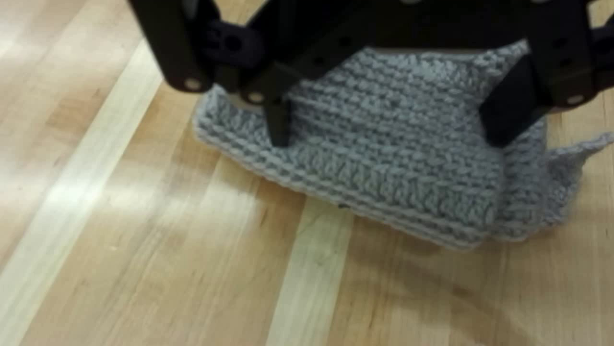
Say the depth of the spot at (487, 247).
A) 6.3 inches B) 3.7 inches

A) 6.3 inches

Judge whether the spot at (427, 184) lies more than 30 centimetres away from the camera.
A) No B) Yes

A) No

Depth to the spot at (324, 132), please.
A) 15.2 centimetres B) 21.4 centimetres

A) 15.2 centimetres

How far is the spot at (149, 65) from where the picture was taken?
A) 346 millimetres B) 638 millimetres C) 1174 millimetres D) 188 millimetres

D) 188 millimetres

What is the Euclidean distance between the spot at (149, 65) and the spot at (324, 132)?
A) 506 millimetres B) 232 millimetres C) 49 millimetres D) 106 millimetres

D) 106 millimetres

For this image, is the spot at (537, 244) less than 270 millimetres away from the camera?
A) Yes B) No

A) Yes

